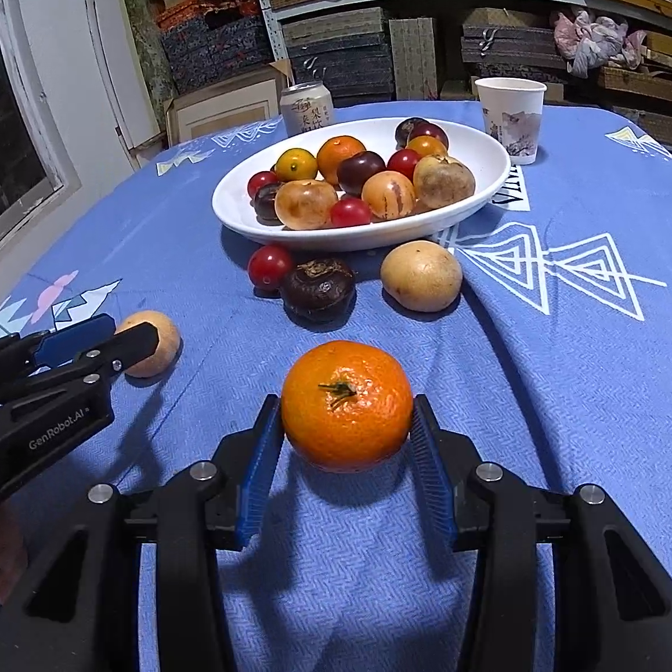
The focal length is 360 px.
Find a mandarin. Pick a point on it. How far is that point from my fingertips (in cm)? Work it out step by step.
Where the fingertips would meet: at (351, 411), depth ≈ 12.9 cm
Mandarin: at (347, 400), depth ≈ 10.2 cm
Forward = object depth - fingertip depth = 10.2 - 12.9 = -2.7 cm
Right of the fingertips ≈ -0.2 cm
Down from the fingertips ≈ -1.1 cm
Straight-line distance = √(forward² + right² + down²) = √((-2.7)² + (-0.2)² + (-1.1)²) = 2.9 cm
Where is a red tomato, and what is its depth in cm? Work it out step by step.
Location: (270, 262)
Edges: (254, 286), (282, 247)
Size in the image = √((282 - 254)² + (286 - 247)²) = 48 px
Actual size ≈ 2.9 cm
Distance = focal length × actual size / size in the image = 360 × 2.9 / 48 = 21.8 cm
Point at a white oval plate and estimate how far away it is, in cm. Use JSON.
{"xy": [476, 149], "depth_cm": 29.1}
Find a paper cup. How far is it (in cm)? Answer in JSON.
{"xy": [512, 102], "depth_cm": 26.2}
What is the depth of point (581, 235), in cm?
21.2
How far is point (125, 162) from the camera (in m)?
1.236
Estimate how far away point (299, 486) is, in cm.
13.4
